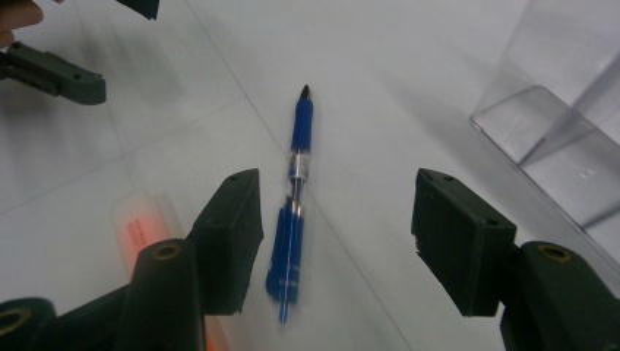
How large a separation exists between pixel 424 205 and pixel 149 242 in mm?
138

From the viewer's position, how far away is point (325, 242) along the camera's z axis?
0.169 m

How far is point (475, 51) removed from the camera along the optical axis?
0.226m

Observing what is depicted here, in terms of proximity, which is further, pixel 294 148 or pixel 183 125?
pixel 183 125

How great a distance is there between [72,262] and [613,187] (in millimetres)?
298

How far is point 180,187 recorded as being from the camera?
7.68 inches

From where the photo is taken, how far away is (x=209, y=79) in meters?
0.239

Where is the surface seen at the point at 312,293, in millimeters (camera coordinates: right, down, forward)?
(1, 59, 157)

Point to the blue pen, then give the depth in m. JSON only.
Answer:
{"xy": [297, 192], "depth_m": 0.178}

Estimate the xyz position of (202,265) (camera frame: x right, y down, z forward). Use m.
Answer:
(-0.024, 0.020, 0.072)

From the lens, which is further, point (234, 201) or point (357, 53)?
point (357, 53)

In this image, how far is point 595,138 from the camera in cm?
18.2

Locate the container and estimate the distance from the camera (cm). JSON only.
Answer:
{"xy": [556, 132], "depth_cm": 14.9}

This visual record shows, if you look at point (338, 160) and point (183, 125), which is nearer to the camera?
point (338, 160)

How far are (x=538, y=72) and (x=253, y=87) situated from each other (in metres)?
0.170

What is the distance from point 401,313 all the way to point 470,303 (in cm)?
8.2

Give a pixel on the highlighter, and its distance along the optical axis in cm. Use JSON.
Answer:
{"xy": [141, 225], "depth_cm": 16.8}

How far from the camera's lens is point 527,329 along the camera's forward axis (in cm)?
6.1

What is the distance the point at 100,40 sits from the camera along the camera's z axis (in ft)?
0.903

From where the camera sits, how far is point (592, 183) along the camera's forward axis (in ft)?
0.557
